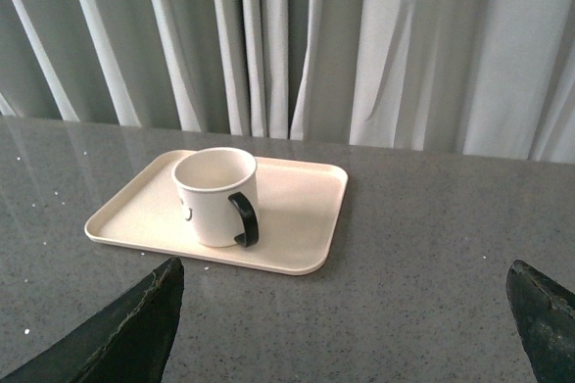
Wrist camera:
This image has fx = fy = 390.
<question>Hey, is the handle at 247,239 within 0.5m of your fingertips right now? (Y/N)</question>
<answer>Y</answer>
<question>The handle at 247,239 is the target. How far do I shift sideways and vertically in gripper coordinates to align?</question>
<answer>0.080m to the left and 0.193m down</answer>
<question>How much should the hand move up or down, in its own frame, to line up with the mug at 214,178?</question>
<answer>0.168m down</answer>
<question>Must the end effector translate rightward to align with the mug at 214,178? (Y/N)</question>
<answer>N</answer>
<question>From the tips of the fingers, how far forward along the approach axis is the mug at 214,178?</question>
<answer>Approximately 0.345m</answer>
